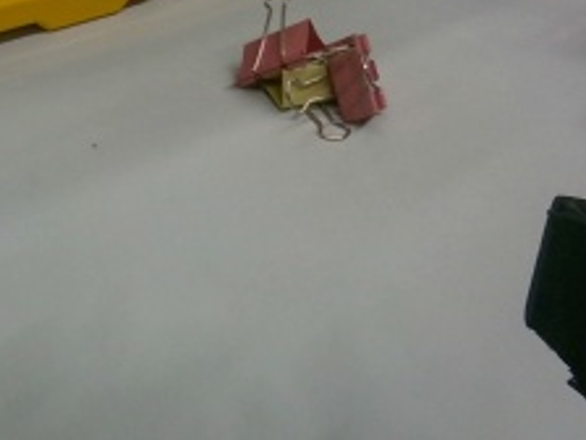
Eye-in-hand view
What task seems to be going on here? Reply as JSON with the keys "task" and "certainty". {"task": "possibly approaching a small pile of binder clips to pick them up", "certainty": "low"}
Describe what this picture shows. A few red and yellowish binder clips sit bunched together on a pale surface, with part of a yellow object at the top left and a dark object at the right edge.
How far from the camera would you say the point at (550, 365) is (cm)? Just the number. 23.4
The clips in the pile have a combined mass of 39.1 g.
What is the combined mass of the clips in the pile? 39.1 g
The point at (299, 171) vs the point at (466, 399): is the first one nearer the camera? (Y/N) N
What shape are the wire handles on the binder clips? They are thin wire loops.
How far does the point at (9, 95) lie from the point of view of this shot (cm)? Just the number. 26.0
From this vantage point, how far off is the clips at pixel (315, 77) (cm)? Just the number. 29.7
